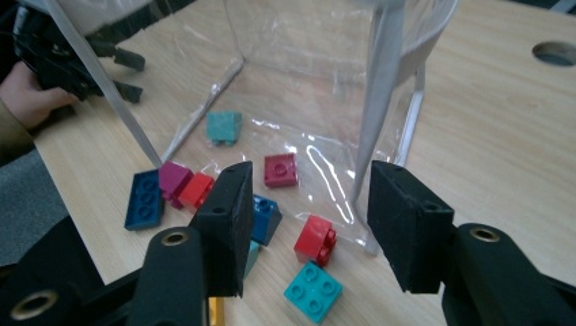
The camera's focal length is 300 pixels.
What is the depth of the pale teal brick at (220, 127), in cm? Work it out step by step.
Real size ≈ 3.5 cm
Edge pixels: (207, 126), (240, 129)
Size in the image = √((240 − 207)² + (129 − 126)²) = 33 px
Distance from the camera = focal length × real size ÷ size in the image = 300 × 3.5 ÷ 33 = 31.8 cm
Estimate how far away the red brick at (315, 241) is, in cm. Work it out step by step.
Real size ≈ 3.4 cm
Edge pixels: (308, 260), (325, 218)
Size in the image = √((325 − 308)² + (260 − 218)²) = 45 px
Distance from the camera = focal length × real size ÷ size in the image = 300 × 3.4 ÷ 45 = 22.7 cm
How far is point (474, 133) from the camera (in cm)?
29.3
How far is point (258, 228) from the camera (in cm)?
24.9
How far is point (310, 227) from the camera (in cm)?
23.0
